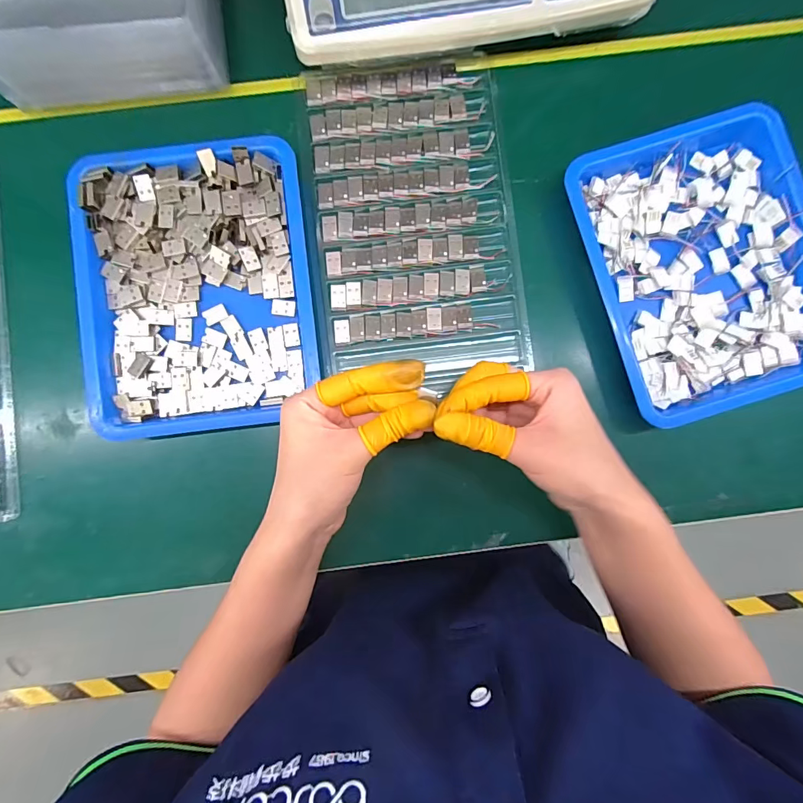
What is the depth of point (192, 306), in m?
0.322
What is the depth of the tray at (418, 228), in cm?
34.7
